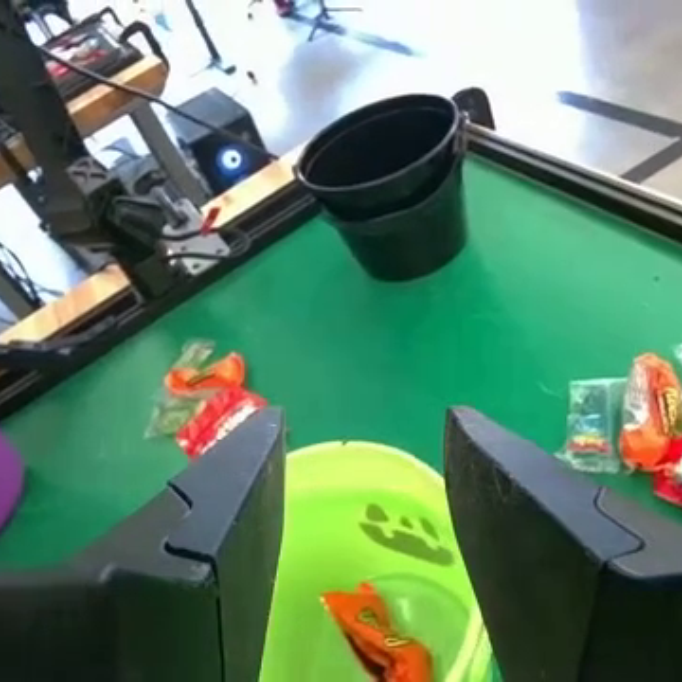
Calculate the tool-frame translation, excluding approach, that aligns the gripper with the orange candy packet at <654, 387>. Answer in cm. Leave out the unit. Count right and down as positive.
19.0, 10.2

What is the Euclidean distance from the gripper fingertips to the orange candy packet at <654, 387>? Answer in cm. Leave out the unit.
32.4

